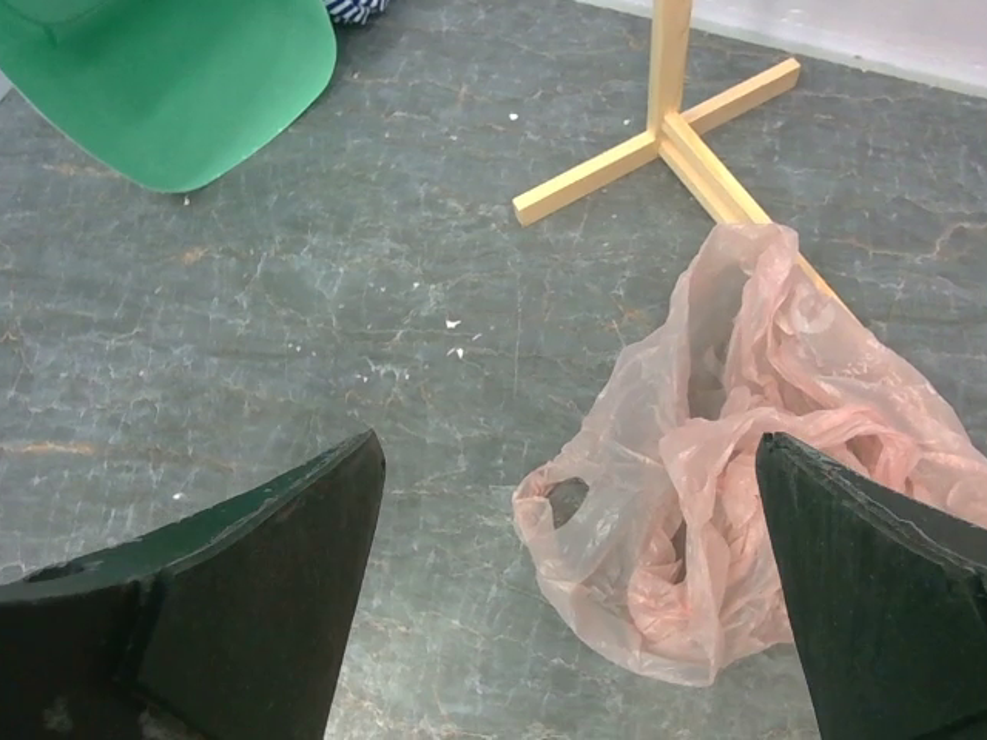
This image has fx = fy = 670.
Side offset from my fingertips to the pink trash bag at (762, 361)? Use a full sentence.
The arm's lateral step to align the jaws with the pink trash bag at (762, 361) is 121mm to the right.
What is the depth gap between the gripper fingertips and the pink trash bag at (762, 361), along the approach direction only? Use a full sentence.
Counting only the direction the gripper points, the pink trash bag at (762, 361) is ahead of the jaw tips by 192mm.
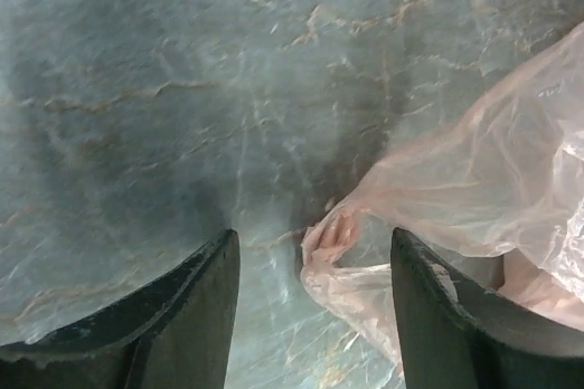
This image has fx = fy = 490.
Side offset from my fingertips to the pink trash bag at (564, 179)? Use a full sentence.
The arm's lateral step to align the jaws with the pink trash bag at (564, 179) is 80mm to the right.
What is the depth gap between the gripper fingertips and the pink trash bag at (564, 179), along the approach direction only? Use a full sentence.
Counting only the direction the gripper points, the pink trash bag at (564, 179) is ahead of the jaw tips by 17mm.
